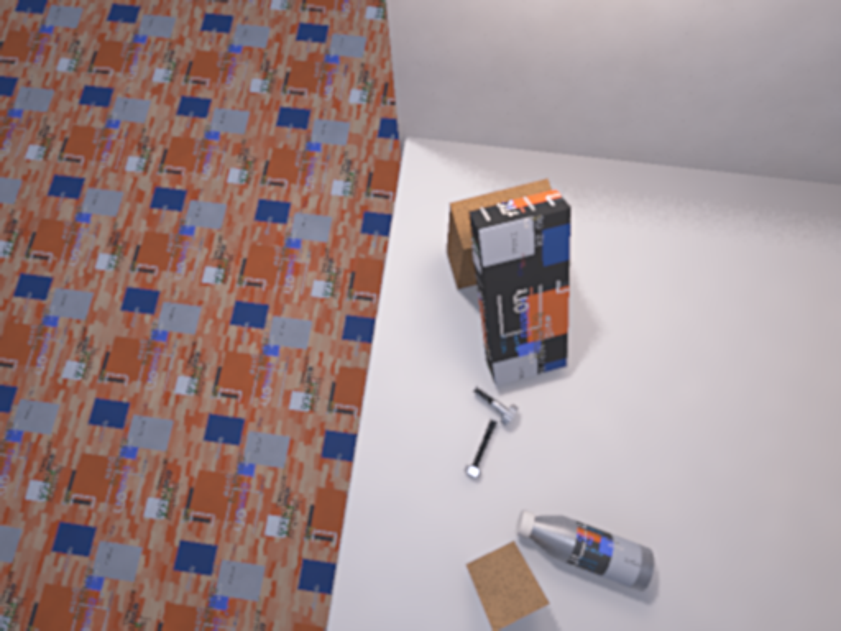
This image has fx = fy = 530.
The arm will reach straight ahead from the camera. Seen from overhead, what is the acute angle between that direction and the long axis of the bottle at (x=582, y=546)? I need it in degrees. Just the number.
67
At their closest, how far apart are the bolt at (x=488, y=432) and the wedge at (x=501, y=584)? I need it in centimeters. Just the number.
8
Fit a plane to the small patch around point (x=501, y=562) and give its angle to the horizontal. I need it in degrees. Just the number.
59
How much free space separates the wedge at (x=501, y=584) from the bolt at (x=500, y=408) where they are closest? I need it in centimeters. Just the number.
14
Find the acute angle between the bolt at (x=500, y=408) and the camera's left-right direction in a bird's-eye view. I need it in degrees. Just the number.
38
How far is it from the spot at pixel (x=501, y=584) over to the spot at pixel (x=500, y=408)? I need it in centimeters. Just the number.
20
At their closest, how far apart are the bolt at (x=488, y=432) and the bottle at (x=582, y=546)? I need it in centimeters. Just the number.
6
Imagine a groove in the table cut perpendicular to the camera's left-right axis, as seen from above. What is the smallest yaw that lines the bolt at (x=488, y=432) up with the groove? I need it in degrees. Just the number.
28
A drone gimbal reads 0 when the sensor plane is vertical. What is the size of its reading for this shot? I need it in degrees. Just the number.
75
